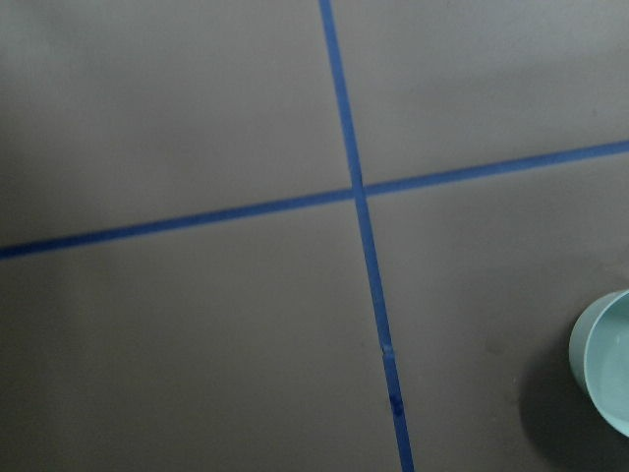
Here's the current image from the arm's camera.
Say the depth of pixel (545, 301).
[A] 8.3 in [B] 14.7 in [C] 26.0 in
B
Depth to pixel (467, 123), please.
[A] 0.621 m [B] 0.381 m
B
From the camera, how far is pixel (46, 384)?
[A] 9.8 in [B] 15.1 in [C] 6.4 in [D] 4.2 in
B
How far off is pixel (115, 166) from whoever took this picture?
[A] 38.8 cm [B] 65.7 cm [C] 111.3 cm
A
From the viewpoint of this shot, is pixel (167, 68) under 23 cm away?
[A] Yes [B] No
B
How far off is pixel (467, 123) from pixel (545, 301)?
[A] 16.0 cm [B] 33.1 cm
A
